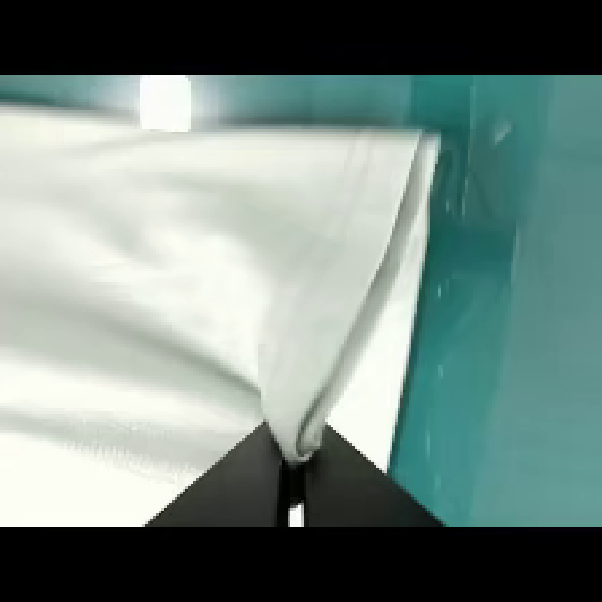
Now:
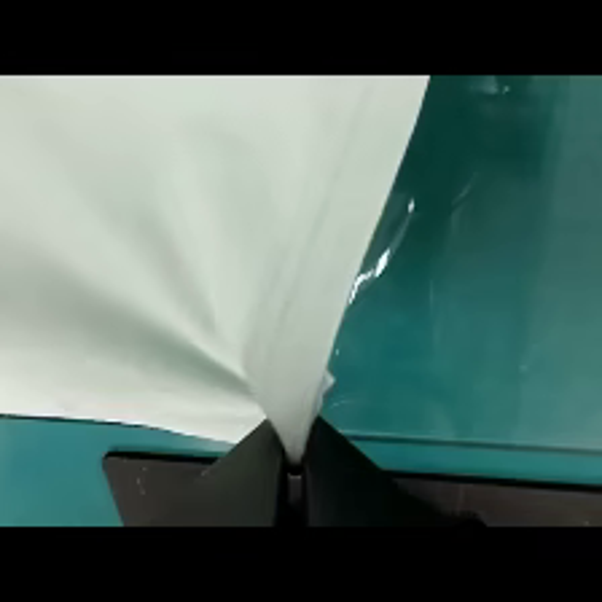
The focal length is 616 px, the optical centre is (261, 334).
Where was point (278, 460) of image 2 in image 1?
on the gripper
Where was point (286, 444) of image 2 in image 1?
on the gripper
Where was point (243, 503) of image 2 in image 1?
on the gripper
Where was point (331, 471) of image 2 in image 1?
on the gripper
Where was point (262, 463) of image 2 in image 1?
on the gripper
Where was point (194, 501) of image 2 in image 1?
on the gripper
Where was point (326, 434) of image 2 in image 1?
on the gripper
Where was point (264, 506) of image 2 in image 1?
on the gripper
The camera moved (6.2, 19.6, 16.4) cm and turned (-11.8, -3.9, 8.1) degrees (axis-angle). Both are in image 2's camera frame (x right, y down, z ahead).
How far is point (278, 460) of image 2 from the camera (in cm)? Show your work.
Same point in image 1: it moves with the camera, so can't triangulate
Depth by eye: about 13.1 cm
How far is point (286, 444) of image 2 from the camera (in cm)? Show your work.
Same point in image 1: it moves with the camera, so can't triangulate
Depth by eye: about 14.1 cm
